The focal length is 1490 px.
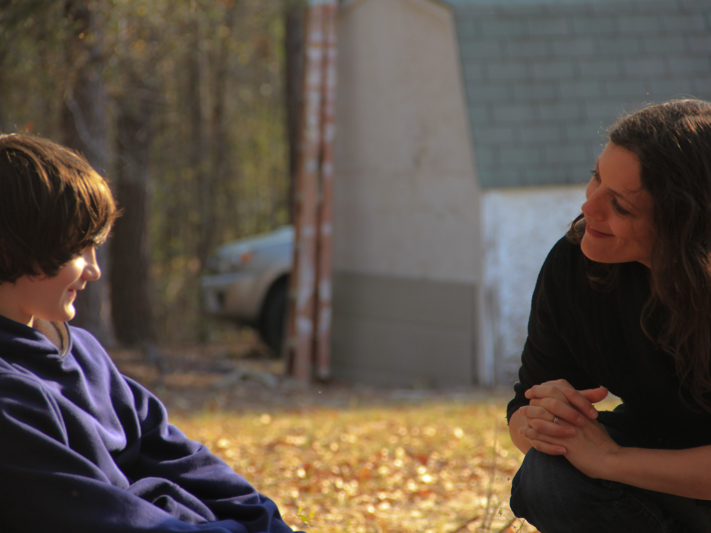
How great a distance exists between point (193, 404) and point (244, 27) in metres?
17.4

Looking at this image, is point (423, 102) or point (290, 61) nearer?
point (423, 102)

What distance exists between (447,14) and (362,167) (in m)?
2.15

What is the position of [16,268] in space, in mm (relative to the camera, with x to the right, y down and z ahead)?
(-718, 5, 3164)

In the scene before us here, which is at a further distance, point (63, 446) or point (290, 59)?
point (290, 59)

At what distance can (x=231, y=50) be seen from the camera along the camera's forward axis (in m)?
30.0

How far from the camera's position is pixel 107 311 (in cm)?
1698

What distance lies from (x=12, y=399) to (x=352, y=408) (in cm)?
884

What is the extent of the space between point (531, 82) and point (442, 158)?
1.34 meters

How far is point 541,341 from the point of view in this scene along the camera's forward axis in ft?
13.5

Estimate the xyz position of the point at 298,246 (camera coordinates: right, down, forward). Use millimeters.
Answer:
(-534, -190, 14106)

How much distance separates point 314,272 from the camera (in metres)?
14.2

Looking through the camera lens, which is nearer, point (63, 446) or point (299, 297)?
point (63, 446)

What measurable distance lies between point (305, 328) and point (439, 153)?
2.07 metres

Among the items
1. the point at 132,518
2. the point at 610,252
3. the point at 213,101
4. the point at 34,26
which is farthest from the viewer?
the point at 213,101

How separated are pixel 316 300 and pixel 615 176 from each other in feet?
35.8

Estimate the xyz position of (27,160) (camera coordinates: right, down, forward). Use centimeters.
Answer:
(-69, -22, 315)

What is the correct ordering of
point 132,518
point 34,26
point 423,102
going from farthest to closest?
point 423,102, point 34,26, point 132,518

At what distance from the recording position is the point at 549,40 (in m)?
13.1

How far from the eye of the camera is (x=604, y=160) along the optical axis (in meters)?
3.53

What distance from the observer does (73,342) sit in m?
3.57

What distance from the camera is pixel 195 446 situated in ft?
12.7

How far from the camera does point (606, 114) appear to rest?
42.0ft
